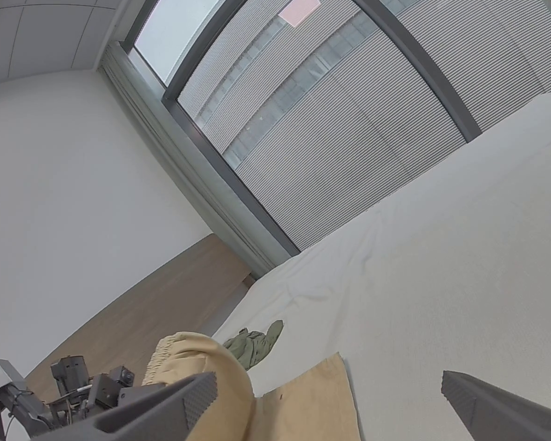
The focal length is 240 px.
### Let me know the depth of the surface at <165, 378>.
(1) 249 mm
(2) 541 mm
1

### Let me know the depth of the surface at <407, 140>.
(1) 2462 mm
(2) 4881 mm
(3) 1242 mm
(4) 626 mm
3

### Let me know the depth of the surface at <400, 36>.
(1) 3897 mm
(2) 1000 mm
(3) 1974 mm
2

